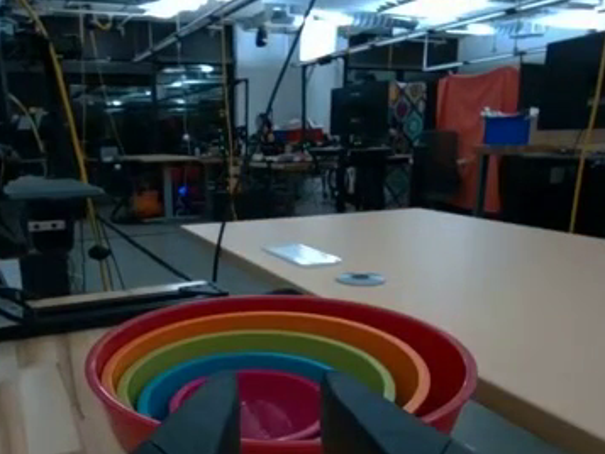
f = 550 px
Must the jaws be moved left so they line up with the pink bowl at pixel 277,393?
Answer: No
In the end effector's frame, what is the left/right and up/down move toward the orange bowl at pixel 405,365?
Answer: Right by 4.7 inches, down by 4.9 inches
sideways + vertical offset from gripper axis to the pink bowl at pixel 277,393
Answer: Right by 1.2 inches, down by 6.5 inches
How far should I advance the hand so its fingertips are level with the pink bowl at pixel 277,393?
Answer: Approx. 11.1 inches
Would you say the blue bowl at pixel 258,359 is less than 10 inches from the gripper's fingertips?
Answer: No
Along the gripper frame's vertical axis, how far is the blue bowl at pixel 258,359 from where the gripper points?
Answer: Down by 6.0 inches
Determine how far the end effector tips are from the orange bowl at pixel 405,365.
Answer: Approx. 12.1 inches
